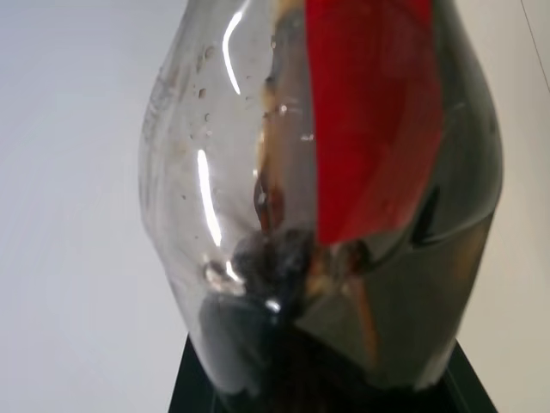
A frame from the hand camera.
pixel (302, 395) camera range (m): 0.052
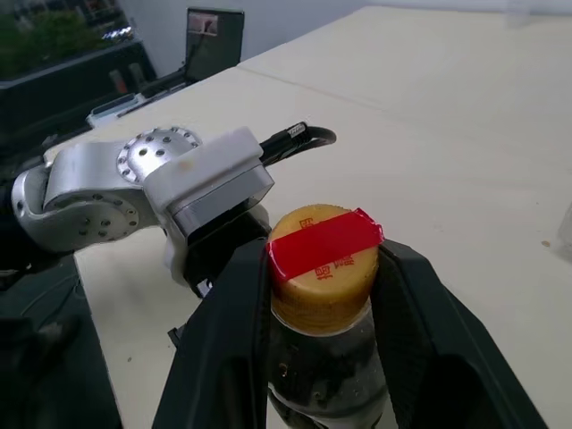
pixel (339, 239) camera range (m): 0.088
